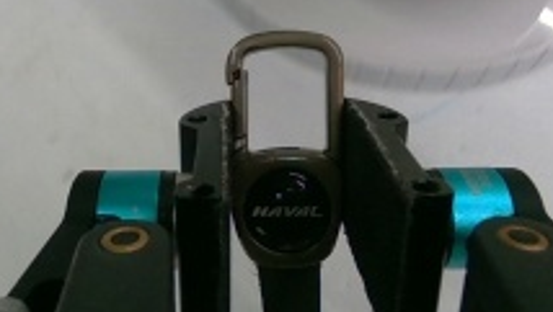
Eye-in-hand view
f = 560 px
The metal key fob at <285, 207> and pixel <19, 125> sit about 5.3 inches from each other.
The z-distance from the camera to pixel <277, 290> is 3.7 inches.
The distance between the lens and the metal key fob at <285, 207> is 3.6 inches.
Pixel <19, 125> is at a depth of 7.4 inches.
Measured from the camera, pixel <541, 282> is 2.5 inches away.
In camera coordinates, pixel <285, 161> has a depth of 3.6 inches.
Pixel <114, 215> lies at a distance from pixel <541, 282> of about 2.1 inches.
